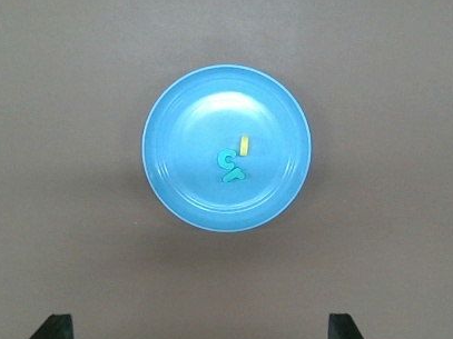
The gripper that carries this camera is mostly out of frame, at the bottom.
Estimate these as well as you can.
Q1. In the wrist cam, what up/down offset separates the end effector's pointing axis from the blue plate at (x=227, y=145)?
[A] up 49 mm [B] down 49 mm
A1. [A] up 49 mm

Q2. What is the projected distance from the fingertips to the blue plate at (x=227, y=145) along the approach direction?
[A] 187 mm [B] 363 mm
A2. [B] 363 mm

Q3. How far sideways must you move the gripper to be aligned with the blue plate at (x=227, y=145)? Roughly is fine.
A3. right 8 mm

